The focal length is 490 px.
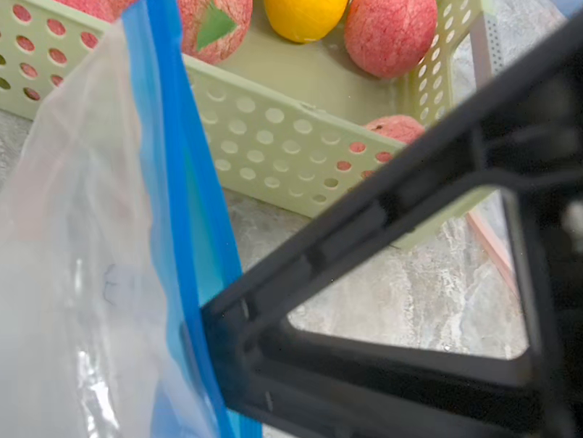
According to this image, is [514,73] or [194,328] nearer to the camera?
[514,73]

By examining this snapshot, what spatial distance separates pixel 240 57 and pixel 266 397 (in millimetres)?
306

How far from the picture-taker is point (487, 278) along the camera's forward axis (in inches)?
13.51

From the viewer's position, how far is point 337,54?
1.309 feet

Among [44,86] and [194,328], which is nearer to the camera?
[194,328]

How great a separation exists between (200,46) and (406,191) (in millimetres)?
257

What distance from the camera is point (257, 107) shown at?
0.238 meters

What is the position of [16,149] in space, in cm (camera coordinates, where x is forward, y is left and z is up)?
(25.6, 14.8, 3.4)

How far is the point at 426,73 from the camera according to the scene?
0.386 metres

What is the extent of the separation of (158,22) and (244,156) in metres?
0.169

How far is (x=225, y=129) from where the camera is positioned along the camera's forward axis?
0.831 ft

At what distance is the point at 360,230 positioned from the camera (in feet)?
0.238

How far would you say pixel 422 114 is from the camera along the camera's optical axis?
372 millimetres

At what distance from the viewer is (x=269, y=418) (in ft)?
0.284

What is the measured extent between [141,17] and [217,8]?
0.682ft

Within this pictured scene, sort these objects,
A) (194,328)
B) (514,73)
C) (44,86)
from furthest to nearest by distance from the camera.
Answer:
(44,86), (194,328), (514,73)

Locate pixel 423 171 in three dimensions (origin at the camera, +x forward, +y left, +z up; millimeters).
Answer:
(65, -17, 5)

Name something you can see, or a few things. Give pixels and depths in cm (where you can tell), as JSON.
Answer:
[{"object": "bag", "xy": [66, 313]}, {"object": "green perforated basket", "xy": [253, 126], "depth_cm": 24.9}]
